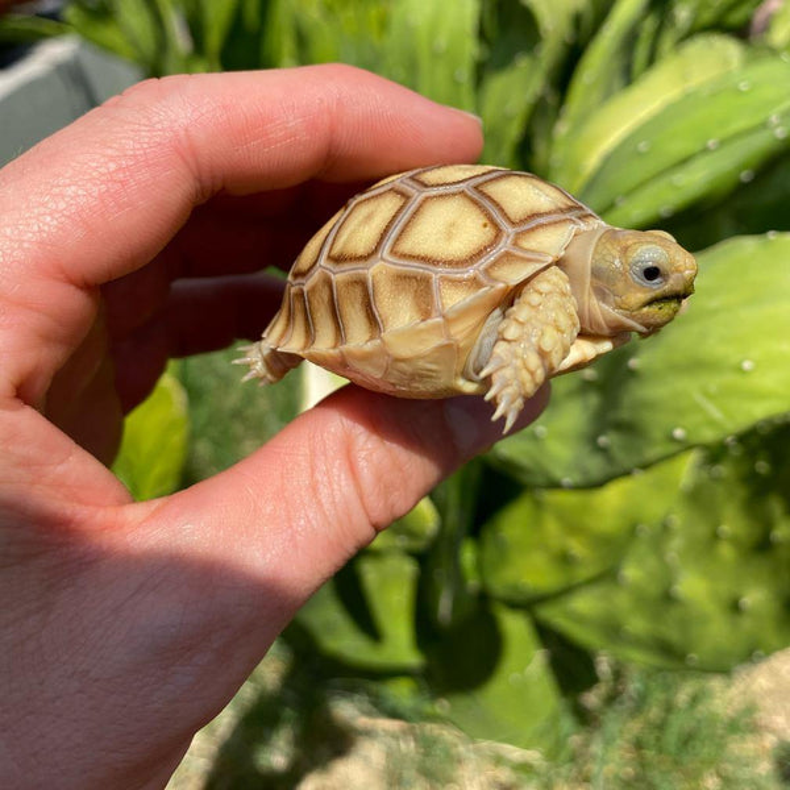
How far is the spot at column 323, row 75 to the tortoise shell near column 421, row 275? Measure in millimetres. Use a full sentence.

A string stretched from the spot at column 323, row 75 to the tortoise shell near column 421, row 275 would measure 54 mm.

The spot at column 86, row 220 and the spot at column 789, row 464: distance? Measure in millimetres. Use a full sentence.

The vector from the spot at column 86, row 220 to the spot at column 789, row 464 has a length of 129 mm.

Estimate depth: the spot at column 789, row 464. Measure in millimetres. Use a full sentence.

The camera is separated from the spot at column 789, row 464 by 209 mm.

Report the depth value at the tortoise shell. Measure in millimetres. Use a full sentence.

The camera is separated from the tortoise shell by 161 mm.

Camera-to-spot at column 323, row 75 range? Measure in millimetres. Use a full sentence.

From the viewpoint of this photo, the spot at column 323, row 75 is 196 mm away.

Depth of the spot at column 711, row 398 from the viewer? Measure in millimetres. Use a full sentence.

The photo places the spot at column 711, row 398 at a depth of 175 mm.

